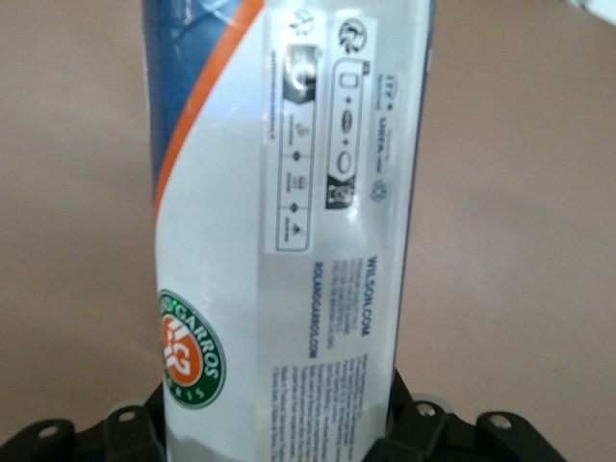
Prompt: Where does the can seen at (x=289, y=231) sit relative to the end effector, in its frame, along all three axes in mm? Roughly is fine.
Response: Right: 6 millimeters; up: 70 millimeters; back: 79 millimeters

